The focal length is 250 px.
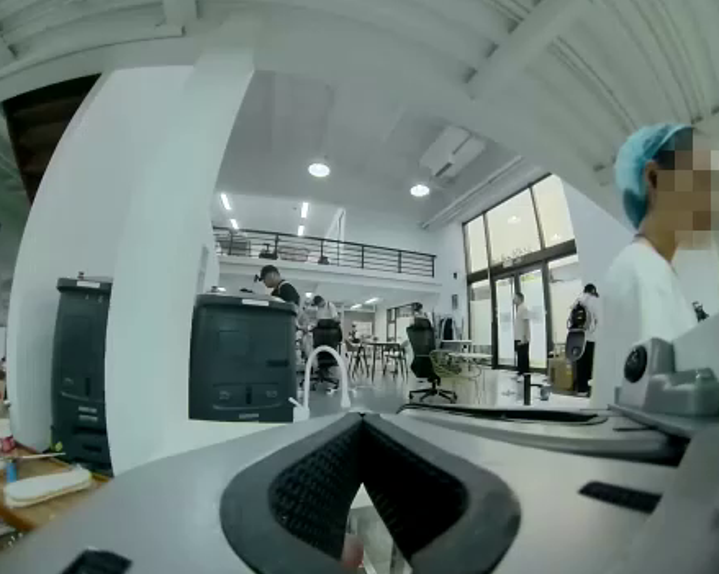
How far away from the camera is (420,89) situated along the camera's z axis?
127.8 centimetres

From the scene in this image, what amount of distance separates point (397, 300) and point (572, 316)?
4467 mm

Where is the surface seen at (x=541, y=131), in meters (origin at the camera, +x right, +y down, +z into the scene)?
(1.422, -1.232, 1.509)

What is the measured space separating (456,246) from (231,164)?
6.026m

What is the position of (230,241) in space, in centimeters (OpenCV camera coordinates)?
(-291.4, -105.6, 515.8)

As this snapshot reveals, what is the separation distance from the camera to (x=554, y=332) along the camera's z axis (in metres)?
3.916

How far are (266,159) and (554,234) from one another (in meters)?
6.127

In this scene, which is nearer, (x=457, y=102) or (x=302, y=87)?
(x=457, y=102)

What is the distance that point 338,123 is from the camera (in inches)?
167.78

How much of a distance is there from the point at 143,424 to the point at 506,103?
8.339 feet

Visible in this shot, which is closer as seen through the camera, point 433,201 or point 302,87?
point 302,87

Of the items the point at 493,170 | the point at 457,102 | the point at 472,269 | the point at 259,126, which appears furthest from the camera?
the point at 472,269

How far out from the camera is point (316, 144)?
15.312 ft

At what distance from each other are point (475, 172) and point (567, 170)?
3743 mm

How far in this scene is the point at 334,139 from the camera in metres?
4.603

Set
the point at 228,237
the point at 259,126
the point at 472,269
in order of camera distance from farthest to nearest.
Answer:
the point at 472,269
the point at 228,237
the point at 259,126

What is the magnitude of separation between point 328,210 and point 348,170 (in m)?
1.198

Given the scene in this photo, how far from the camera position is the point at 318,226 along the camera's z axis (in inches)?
253.72

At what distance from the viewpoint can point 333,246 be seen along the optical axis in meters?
6.150

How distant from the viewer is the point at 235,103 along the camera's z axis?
964mm

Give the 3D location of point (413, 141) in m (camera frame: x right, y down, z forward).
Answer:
(1.115, -3.013, 4.646)

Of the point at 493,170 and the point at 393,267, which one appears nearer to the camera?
the point at 493,170

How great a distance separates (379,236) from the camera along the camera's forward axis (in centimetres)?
639.9
